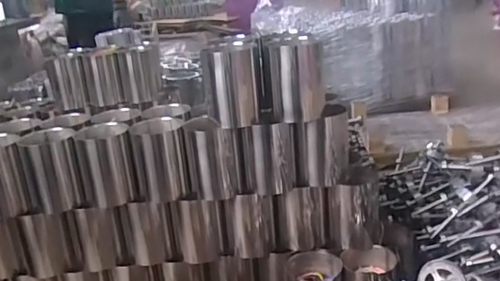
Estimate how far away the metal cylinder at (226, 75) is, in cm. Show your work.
Edge pixels: (227, 36), (238, 128)
Actual size ≈ 20.2 cm
Size in the image = √((238 − 227)² + (128 − 36)²) = 93 px
Focal length ≈ 510 px
Depth = focal length × actual size ÷ size in the image = 510 × 20.2 ÷ 93 = 110.8 cm
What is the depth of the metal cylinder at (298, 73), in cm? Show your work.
Edge pixels: (290, 33), (303, 122)
Actual size ≈ 19.6 cm
Size in the image = √((303 − 290)² + (122 − 33)²) = 90 px
Depth = focal length × actual size ÷ size in the image = 510 × 19.6 ÷ 90 = 111.1 cm
